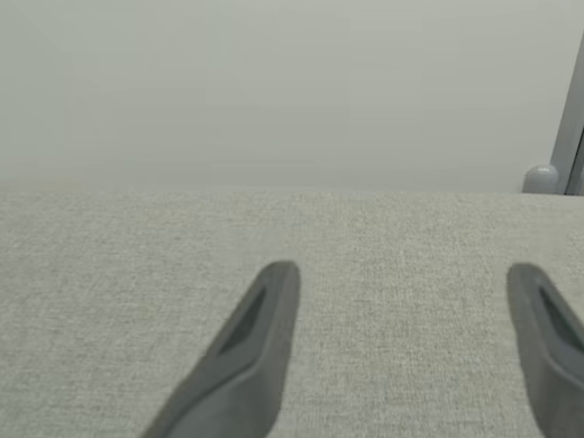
Seen from the camera, the spot at [367, 158] lies at a depth of 64.3 cm.
In the comparison between the spot at [44, 204] and the spot at [486, 25], the closer to the camera is the spot at [44, 204].
The range from the camera to the spot at [346, 88] is 60.0 cm.
From the lens, the spot at [120, 9] is about 59.7 cm away.
Seen from the camera, the spot at [66, 112] lies at a depth of 67.6 cm.
In camera coordinates, the spot at [55, 166] has a depth of 71.4 cm.
